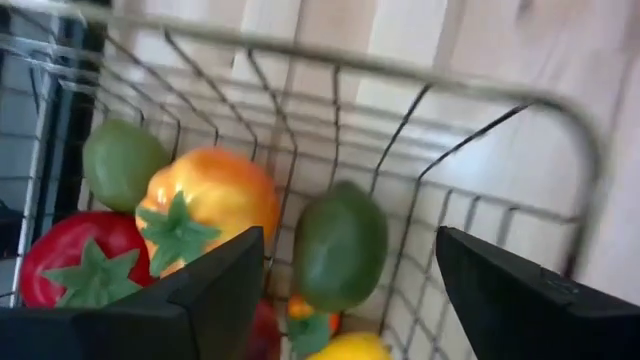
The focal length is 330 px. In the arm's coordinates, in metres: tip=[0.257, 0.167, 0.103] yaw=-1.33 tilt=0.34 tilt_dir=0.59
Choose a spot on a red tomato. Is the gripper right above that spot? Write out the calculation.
Red tomato: pixel (270, 329)
Spot straight below the gripper: (357, 214)
Gap right in the picture ≈ -0.051 m
Gap up in the picture ≈ -0.069 m
Picture right, in the arm's axes = (cos(yaw), sin(yaw)) = (cos(-1.33), sin(-1.33)) = (0.238, -0.971)
Picture up, in the arm's axes = (-sin(yaw), cos(yaw)) = (0.971, 0.238)
Move = gap right × picture right + gap up × picture up = -0.051 × (0.238, -0.971) + (-0.069) × (0.971, 0.238) = (-0.079, 0.033) m
New position = tip + move = (0.257, 0.167) + (-0.079, 0.033) = (0.178, 0.200) m
Length of the move = √((-0.079)² + 0.033²) = 0.086 m
Lined up (within 0.02 m)? 0.086 ≥ 0.02, so no
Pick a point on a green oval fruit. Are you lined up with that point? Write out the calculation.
Green oval fruit: pixel (125, 155)
Spot straight below the gripper: (357, 214)
Gap right in the picture ≈ -0.137 m
Gap up in the picture ≈ 0.034 m
Picture right, in the arm's axes = (cos(yaw), sin(yaw)) = (cos(-1.33), sin(-1.33)) = (0.238, -0.971)
Picture up, in the arm's axes = (-sin(yaw), cos(yaw)) = (0.971, 0.238)
Move = gap right × picture right + gap up × picture up = -0.137 × (0.238, -0.971) + 0.034 × (0.971, 0.238) = (0.000, 0.141) m
New position = tip + move = (0.257, 0.167) + (0.000, 0.141) = (0.257, 0.308) m
Length of the move = √(0.000² + 0.141²) = 0.141 m
Lined up (within 0.02 m)? 0.141 ≥ 0.02, so no
